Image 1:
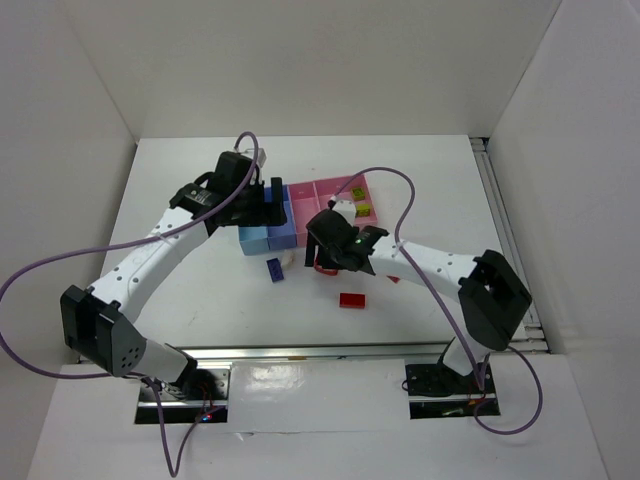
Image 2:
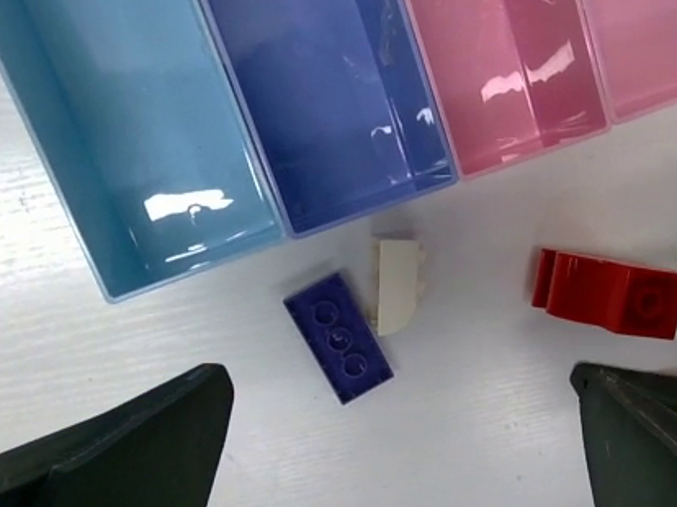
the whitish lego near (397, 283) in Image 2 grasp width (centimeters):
2.0
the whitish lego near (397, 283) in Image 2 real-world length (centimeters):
4.4
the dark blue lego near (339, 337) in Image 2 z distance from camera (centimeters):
33.4
